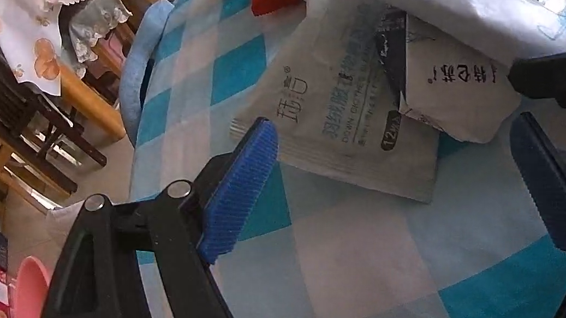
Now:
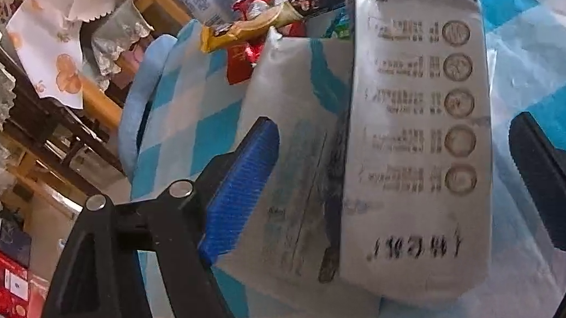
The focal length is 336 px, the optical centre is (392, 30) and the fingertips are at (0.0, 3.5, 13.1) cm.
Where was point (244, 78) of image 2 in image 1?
[271, 9]
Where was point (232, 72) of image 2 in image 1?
[257, 5]
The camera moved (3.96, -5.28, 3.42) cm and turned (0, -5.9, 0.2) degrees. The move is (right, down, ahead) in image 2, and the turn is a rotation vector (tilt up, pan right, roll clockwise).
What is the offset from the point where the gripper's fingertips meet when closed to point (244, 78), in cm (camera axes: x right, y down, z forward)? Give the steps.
Same point in image 1: (271, 9)
Lens distortion: noticeable, but triangulation still works here
With the camera's turn undone = (271, 9) rotated by (0, 5.9, -0.2) degrees = (309, 10)
Shift in y = 10 − 78 = -68 px
Pixels from centre = 10 − 30 = -20 px
Depth = (focal length × move down − pixels from centre × move ahead) / shift = (336 × (-5.28) − (-20) × 3.42) / (-68) = (-1774.08 − (-68.4)) / (-68) = -1705.68 / (-68) = 25.1 cm
Right of the camera ≈ -12.0 cm
Down from the camera ≈ 3.9 cm
Offset = (right, down, depth) − fingertips = (-12.0, 3.9, 25.1) − (0.0, 3.5, 13.1) = (-12.0, 0.4, 12.0) cm
Would the fingertips close on that exact spot? no
